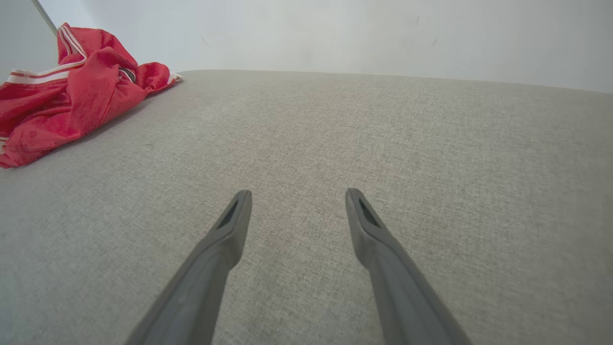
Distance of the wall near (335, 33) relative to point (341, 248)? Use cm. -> That's roughly 49.9 cm.
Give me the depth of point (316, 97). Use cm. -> 25.4 cm.
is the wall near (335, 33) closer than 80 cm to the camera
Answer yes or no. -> yes
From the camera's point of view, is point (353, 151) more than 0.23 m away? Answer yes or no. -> no
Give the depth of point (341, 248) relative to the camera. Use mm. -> 123 mm or so.
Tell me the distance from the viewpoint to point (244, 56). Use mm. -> Roughly 620 mm from the viewpoint.
